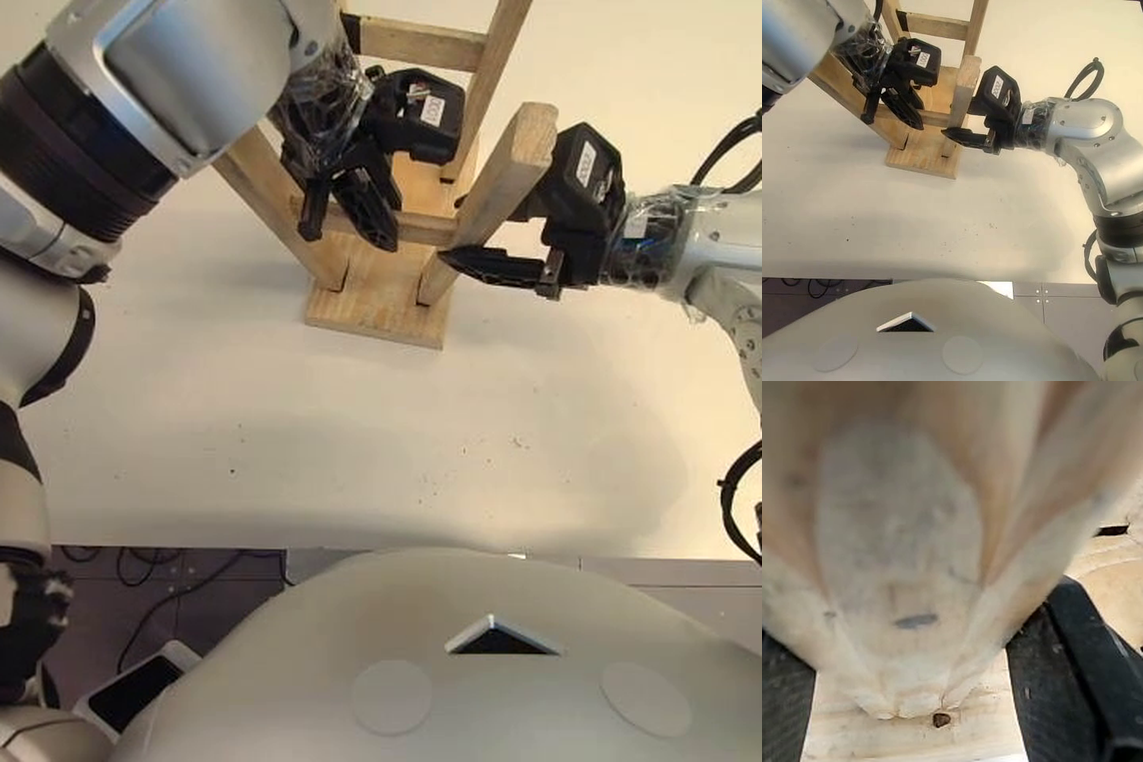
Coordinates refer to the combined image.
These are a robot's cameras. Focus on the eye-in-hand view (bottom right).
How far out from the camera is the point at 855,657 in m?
0.072

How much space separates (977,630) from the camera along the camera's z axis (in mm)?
72

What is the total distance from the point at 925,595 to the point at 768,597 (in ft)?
0.077

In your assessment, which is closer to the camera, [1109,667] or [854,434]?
[854,434]

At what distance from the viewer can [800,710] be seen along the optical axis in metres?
0.073

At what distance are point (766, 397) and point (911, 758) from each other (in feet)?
0.489

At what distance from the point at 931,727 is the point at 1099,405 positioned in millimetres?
142

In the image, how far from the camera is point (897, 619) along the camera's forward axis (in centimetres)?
6.3

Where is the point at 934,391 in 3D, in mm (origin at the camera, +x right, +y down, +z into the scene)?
(-2, -19, 41)

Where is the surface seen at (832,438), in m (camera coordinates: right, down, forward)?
(-0.014, -0.015, 0.043)

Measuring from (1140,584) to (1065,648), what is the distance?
16.8cm

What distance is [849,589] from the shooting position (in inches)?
2.22

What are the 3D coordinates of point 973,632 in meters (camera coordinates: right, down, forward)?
(0.004, 0.011, 0.072)

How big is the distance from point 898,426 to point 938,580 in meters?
0.023

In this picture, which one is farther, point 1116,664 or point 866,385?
point 1116,664

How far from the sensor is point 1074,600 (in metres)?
0.072

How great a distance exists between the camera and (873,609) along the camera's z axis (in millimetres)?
60

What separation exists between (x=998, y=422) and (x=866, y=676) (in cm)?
5.7

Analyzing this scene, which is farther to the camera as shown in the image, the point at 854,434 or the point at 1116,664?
the point at 1116,664

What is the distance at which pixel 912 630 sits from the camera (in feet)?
0.218

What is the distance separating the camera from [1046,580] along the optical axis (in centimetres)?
6.7
